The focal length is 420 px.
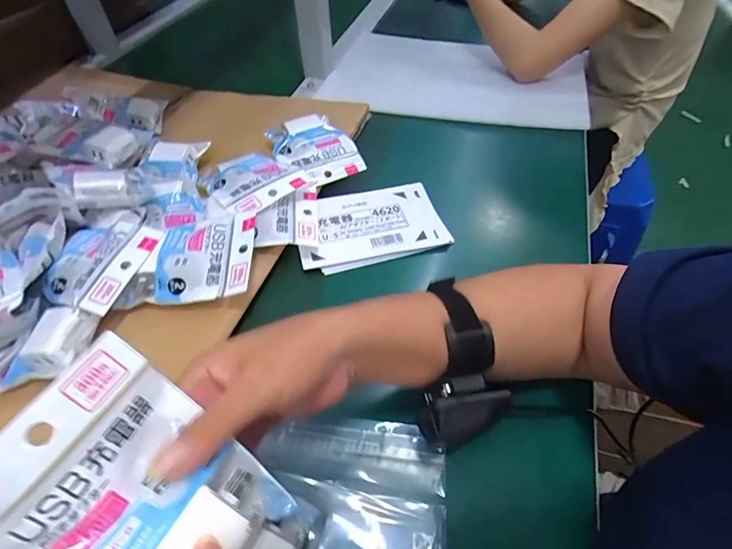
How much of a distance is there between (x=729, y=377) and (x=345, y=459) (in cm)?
24.3

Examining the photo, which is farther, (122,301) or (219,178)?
(219,178)

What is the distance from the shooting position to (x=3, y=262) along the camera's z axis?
0.370 meters

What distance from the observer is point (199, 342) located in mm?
393

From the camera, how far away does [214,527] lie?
202mm

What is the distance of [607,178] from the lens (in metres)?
0.844

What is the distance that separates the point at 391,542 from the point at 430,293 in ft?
0.565

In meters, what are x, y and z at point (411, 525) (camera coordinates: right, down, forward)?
(0.032, 0.174, 0.295)

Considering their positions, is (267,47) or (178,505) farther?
(267,47)

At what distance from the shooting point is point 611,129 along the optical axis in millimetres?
805

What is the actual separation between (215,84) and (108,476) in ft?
3.811

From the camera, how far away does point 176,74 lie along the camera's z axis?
116.2 cm

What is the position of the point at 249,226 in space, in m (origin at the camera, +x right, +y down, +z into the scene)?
(-0.114, -0.048, 0.418)

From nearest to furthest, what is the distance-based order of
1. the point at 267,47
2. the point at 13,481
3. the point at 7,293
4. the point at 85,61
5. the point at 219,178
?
the point at 13,481
the point at 7,293
the point at 219,178
the point at 85,61
the point at 267,47

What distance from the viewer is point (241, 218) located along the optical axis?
426 mm

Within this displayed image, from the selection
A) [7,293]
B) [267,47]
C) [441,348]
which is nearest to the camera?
[441,348]

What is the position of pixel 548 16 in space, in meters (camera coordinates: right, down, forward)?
(0.421, -0.596, 0.983)

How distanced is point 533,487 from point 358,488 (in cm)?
12.5

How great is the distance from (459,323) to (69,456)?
0.225 metres

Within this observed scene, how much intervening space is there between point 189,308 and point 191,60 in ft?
3.171

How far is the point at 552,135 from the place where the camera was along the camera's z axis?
0.574m

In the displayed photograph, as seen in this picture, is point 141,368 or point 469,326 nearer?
point 141,368

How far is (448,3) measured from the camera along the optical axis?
0.949m
